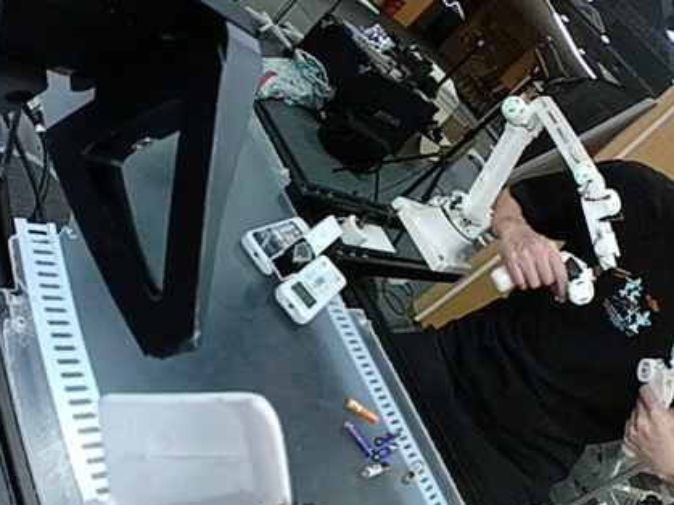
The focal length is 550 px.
- The spot at <361, 208> or the spot at <404, 108>: which one is farther away from the camera?
- Measured from the camera, the farther of the spot at <361, 208> and the spot at <404, 108> is the spot at <404, 108>.
- How far off is the spot at <372, 473> from the spot at <361, 208>? (Unit: mm)
- A string stretched from the spot at <361, 208> to the spot at <372, 473> would measure 457 mm.
- Tell me the distance from the viewpoint to the spot at <584, 36>. (Unit: mm)
- Measured from the camera, the spot at <584, 36> is 4585 mm away.
- Can you tell me whether the spot at <402, 60> or the spot at <518, 380> is closer to the camera?
- Depth-wise, of the spot at <402, 60> and the spot at <518, 380>, the nearer is the spot at <518, 380>.
- camera distance: the spot at <372, 473> less than the spot at <510, 463>? Return a boolean.
- true
- Judging from the image, how far is the spot at <510, 463> from the spot at <402, 60>? (Unit: mm)
- The segment joining the spot at <510, 463> and the spot at <402, 60> has a length of 3599 mm.
